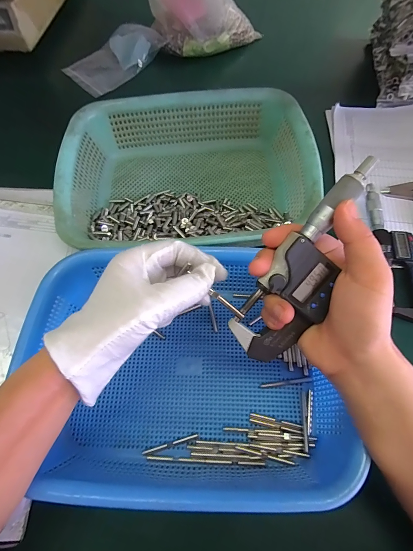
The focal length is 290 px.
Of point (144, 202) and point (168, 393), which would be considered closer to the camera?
point (168, 393)

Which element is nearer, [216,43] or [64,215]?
[64,215]

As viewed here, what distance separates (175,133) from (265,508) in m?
0.437

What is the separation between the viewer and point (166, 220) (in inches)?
14.40

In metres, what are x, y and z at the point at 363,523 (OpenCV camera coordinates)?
(0.154, 0.243, 0.283)

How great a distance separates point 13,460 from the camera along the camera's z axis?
179mm

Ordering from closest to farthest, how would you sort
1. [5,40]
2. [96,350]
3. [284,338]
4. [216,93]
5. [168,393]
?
1. [96,350]
2. [284,338]
3. [168,393]
4. [216,93]
5. [5,40]

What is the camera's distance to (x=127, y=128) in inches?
15.96

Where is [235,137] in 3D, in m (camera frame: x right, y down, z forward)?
(0.043, -0.204, 0.428)

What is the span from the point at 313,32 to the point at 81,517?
88.0 centimetres

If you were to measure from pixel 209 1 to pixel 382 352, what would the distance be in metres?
0.606

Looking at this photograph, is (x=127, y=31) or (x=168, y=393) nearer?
(x=168, y=393)

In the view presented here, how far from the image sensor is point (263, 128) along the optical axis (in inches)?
16.17

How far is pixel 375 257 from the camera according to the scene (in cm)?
17.8

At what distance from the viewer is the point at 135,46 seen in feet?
1.826

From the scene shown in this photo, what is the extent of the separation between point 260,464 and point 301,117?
1.249 feet

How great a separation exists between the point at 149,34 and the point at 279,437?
0.703 m

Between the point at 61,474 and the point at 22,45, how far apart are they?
714 mm

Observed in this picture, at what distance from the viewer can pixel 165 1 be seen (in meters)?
0.503

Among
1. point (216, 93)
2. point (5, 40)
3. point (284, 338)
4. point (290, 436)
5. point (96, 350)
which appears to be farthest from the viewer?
point (5, 40)

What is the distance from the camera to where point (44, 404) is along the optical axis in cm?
18.4

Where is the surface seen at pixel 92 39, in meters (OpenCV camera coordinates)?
(-0.289, -0.602, 0.737)

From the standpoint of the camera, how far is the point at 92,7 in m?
0.707
